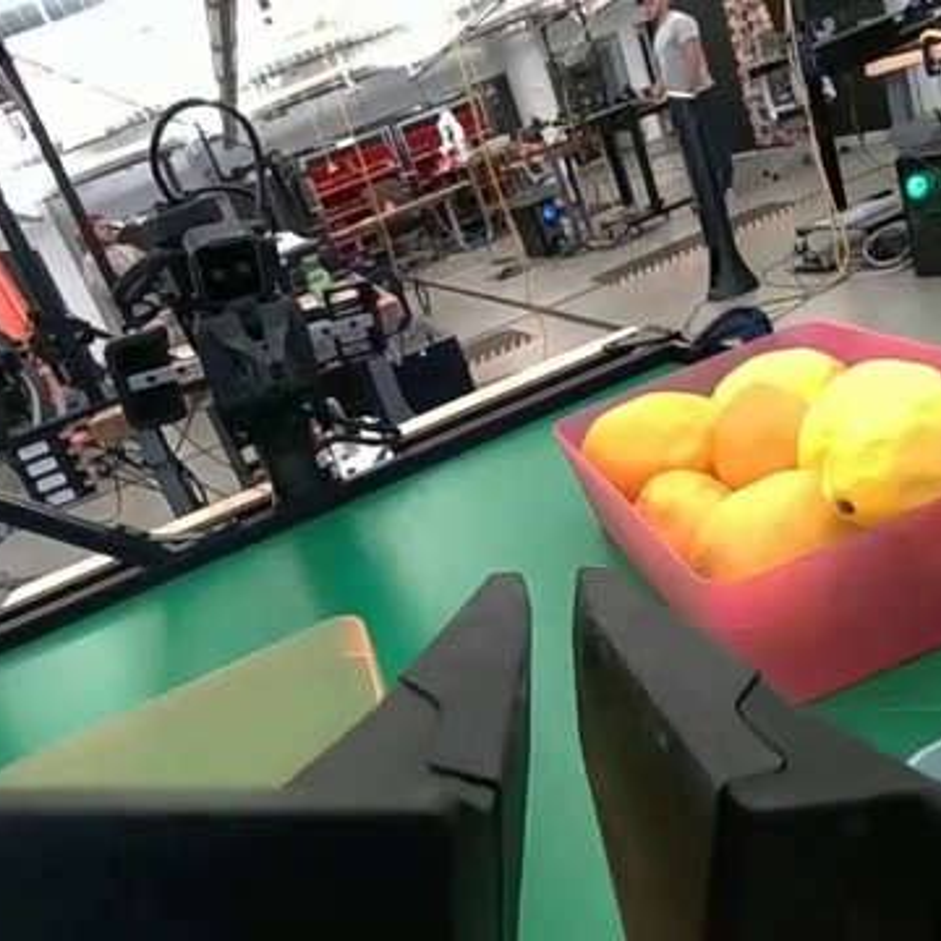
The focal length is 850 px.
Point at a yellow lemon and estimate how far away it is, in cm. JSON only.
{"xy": [910, 443], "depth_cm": 30.6}
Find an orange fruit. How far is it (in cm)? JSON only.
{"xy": [683, 495], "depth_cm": 40.7}
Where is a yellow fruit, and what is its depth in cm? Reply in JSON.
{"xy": [649, 435], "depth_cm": 47.4}
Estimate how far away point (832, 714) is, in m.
0.32
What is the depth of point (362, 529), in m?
0.68
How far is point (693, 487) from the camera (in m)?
0.41
